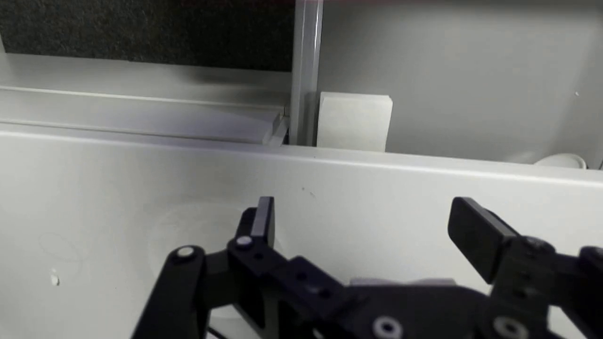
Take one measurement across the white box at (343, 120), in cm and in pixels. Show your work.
Physical size ≈ 10.8 cm
Edge pixels: (318, 118), (389, 124)
Size in pixels = sqrt((389 - 318)^2 + (124 - 118)^2) = 71 px
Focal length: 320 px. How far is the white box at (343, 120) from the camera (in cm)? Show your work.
Distance = focal length * physical size / size in pixels = 320 * 10.8 / 71 = 48.7 cm
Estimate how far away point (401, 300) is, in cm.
8.2
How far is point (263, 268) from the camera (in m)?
0.100
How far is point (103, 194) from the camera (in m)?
0.413
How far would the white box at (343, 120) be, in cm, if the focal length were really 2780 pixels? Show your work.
Distance = focal length * physical size / size in pixels = 2780 * 10.8 / 71 = 422.9 cm
